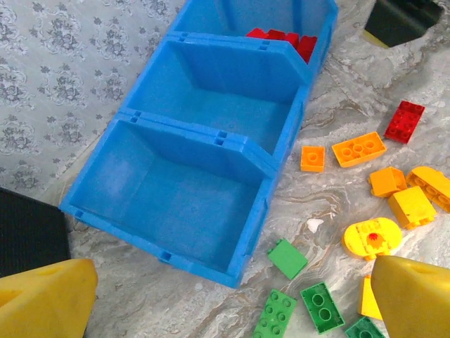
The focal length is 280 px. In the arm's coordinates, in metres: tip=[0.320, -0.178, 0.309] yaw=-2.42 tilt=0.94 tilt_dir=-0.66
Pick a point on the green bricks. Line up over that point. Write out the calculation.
Green bricks: at (320, 307)
Spot straight below the gripper: (292, 299)
Gap right in the picture ≈ 0.031 m
Gap up in the picture ≈ -0.009 m
Picture right, in the arm's axes = (cos(yaw), sin(yaw)) = (cos(-2.42), sin(-2.42)) = (-0.751, -0.661)
Picture up, in the arm's axes = (-sin(yaw), cos(yaw)) = (0.661, -0.751)
Move = gap right × picture right + gap up × picture up = 0.031 × (-0.751, -0.661) + (-0.009) × (0.661, -0.751) = (-0.029, -0.014) m
Target = tip + move = (0.320, -0.178) + (-0.029, -0.014) = (0.291, -0.192) m
Distance to move = √((-0.029)² + (-0.014)²) = 0.032 m
Already lined up (within 0.02 m)? 0.032 ≥ 0.02, so no
